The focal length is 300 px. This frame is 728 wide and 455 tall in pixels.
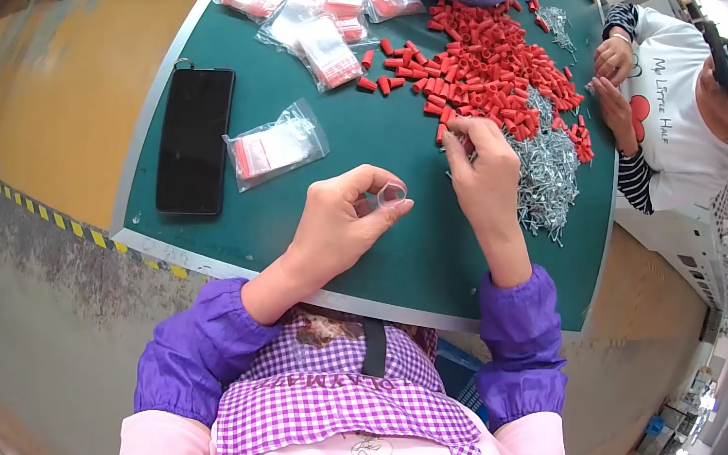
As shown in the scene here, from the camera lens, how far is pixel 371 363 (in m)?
0.284

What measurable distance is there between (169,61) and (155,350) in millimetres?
322

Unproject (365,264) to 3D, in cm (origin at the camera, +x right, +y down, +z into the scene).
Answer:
(0.1, 4.0, 32.6)

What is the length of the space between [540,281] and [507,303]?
1.75 inches

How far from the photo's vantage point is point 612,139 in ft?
1.484

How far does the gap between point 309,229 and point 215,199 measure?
0.119 meters

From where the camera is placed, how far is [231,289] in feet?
0.828

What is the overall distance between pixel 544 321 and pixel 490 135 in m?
0.203

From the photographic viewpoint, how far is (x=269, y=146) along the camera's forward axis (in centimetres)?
28.5

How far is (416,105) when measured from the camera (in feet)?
1.116

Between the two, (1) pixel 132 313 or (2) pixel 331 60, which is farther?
(1) pixel 132 313

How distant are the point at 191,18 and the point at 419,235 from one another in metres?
0.397

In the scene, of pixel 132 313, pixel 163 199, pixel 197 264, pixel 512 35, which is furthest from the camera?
pixel 132 313

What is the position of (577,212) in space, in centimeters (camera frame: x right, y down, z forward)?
(36.8, -2.5, 41.7)

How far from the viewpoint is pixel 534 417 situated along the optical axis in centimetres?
22.9

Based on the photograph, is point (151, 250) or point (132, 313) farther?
point (132, 313)

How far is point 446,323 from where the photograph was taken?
38.5cm

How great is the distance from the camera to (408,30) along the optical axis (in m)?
0.330

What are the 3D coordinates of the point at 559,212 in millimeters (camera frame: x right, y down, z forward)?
(308, -23, 397)

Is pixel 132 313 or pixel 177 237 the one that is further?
pixel 132 313

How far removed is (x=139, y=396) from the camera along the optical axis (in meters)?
0.183

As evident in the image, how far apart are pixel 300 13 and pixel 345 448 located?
437 millimetres

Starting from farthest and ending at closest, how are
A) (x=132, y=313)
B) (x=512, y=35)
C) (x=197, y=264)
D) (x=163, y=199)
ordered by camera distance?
(x=132, y=313), (x=512, y=35), (x=197, y=264), (x=163, y=199)
